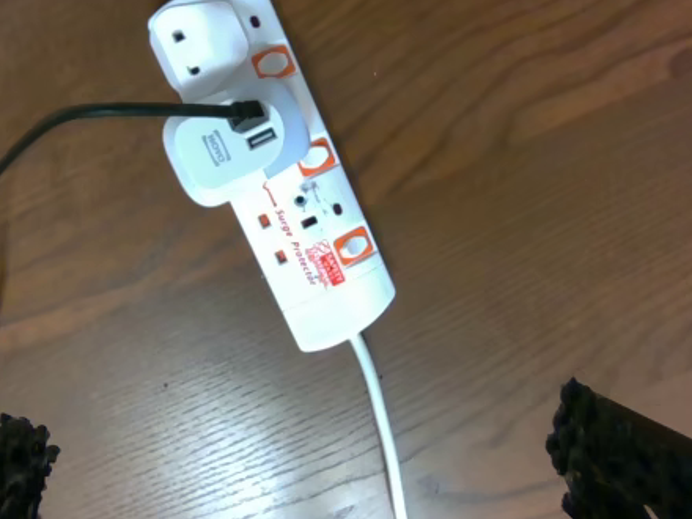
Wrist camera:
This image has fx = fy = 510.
finger-to-white adapter seen at x=271, y=172 gap	175 mm
